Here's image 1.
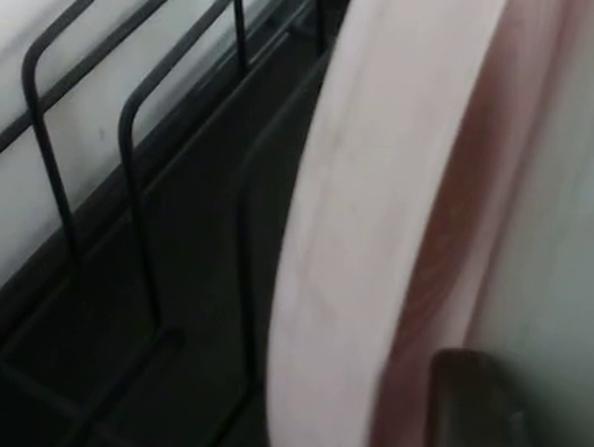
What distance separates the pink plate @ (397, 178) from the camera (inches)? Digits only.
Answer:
4.4
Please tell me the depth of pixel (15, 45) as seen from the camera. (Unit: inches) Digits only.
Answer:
9.0
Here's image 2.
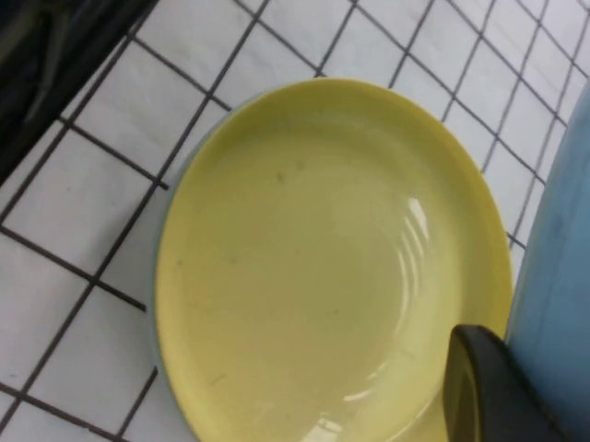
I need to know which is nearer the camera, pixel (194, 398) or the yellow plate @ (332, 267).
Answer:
pixel (194, 398)
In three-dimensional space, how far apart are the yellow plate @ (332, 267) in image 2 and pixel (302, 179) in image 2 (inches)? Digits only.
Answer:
1.8
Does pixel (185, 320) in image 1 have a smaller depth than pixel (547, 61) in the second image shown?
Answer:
Yes.
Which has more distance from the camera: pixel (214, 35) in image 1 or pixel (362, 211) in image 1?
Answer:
pixel (214, 35) in image 1
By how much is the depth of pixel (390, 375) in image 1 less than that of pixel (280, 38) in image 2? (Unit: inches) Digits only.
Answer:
6.4
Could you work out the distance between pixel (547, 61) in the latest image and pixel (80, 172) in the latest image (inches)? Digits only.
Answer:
13.0
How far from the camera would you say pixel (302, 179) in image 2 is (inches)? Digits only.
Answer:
10.4
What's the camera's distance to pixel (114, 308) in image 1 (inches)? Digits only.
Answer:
10.9
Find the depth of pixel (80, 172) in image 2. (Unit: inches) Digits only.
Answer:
9.2
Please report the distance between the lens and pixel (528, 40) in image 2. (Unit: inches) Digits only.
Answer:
15.5
